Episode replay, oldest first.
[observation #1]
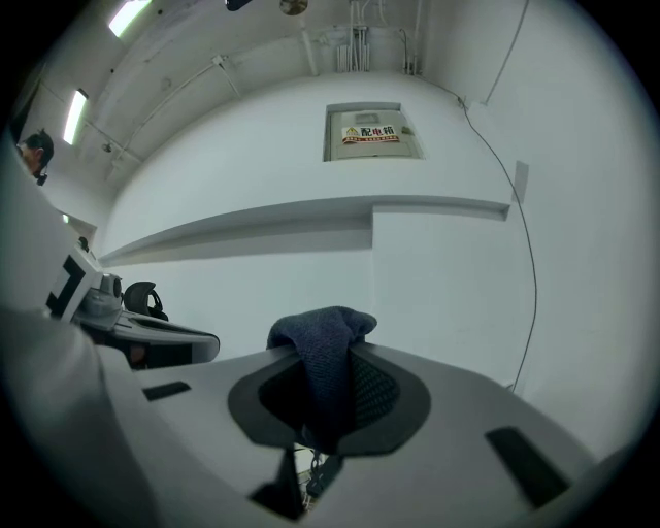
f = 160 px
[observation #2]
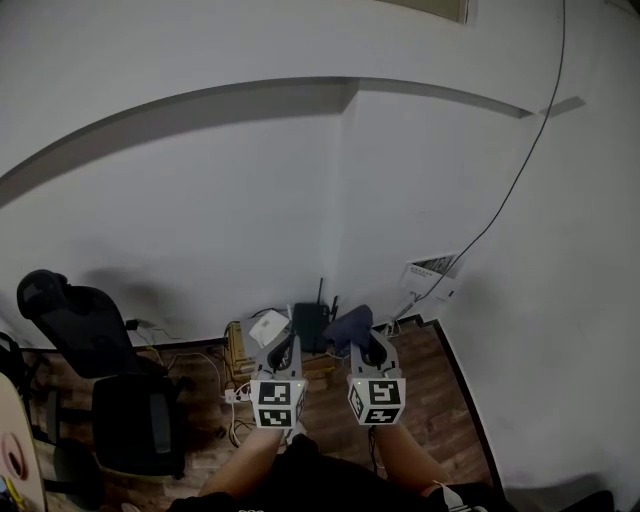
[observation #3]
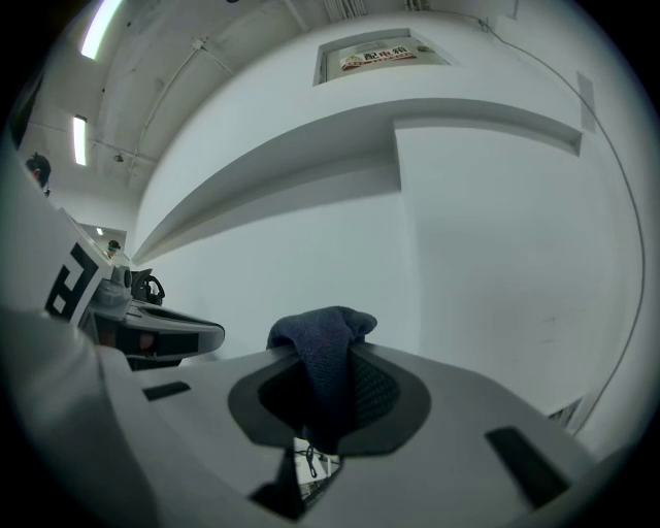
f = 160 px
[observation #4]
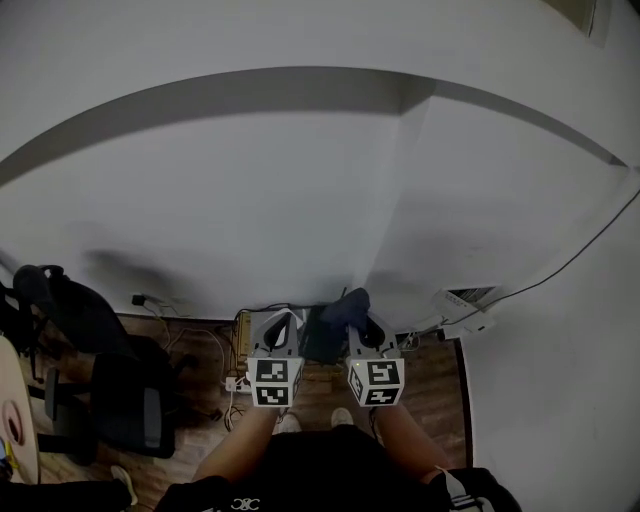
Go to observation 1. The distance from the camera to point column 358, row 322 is 4.1 in.
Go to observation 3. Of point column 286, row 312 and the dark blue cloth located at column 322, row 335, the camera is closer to the dark blue cloth located at column 322, row 335.
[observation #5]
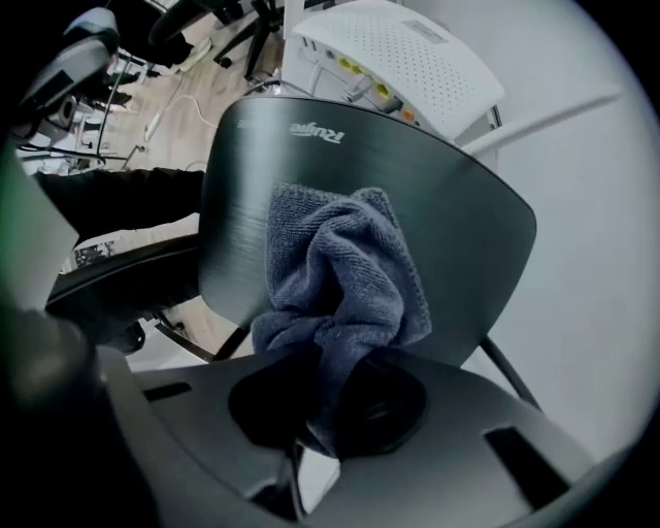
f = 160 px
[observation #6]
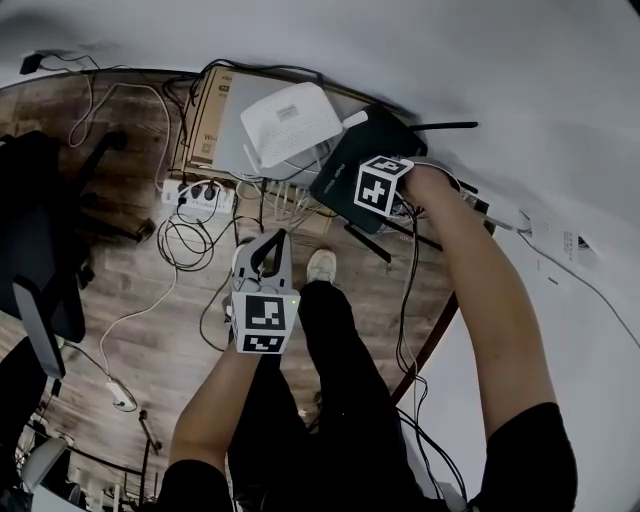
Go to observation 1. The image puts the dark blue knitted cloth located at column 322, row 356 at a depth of 3.2 in.
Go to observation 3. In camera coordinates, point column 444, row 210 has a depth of 9.8 in.
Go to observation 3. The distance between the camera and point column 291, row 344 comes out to 3.7 in.
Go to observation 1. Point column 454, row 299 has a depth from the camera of 18.6 in.
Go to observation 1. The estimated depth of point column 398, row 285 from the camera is 20.1 in.
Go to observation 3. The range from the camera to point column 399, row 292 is 14.5 in.
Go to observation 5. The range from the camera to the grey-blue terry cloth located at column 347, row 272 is 3.1 in.
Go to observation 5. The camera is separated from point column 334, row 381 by 3.1 in.
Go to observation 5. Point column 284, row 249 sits 3.8 in from the camera.
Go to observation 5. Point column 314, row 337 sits 3.4 in from the camera.
